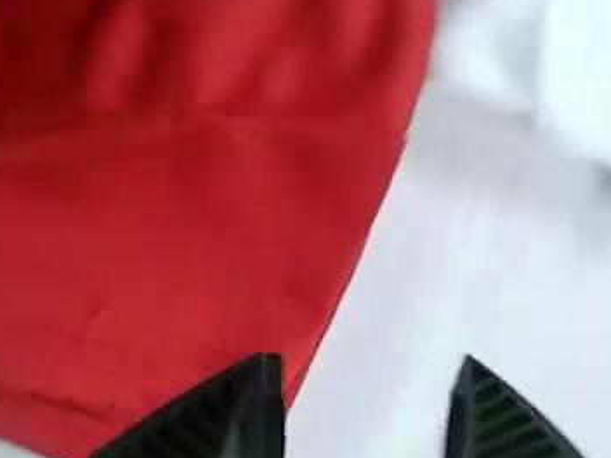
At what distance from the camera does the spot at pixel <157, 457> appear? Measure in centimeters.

10.5

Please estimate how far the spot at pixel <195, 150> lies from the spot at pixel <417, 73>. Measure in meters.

0.067

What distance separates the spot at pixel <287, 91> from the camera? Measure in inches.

9.0

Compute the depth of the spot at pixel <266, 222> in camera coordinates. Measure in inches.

9.2

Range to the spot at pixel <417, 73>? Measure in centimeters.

22.6

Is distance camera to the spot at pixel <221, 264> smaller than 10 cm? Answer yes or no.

no

